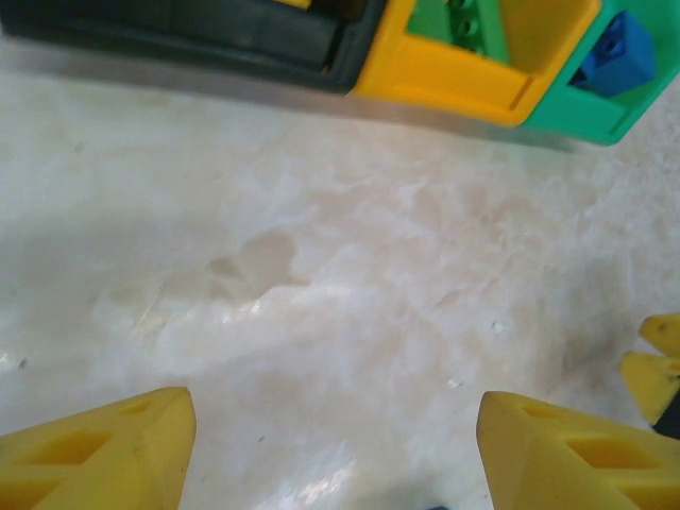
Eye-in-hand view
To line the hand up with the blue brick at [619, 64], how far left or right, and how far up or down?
right by 6.9 inches, up by 2.7 inches
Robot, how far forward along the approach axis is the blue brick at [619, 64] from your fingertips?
approx. 8.5 inches
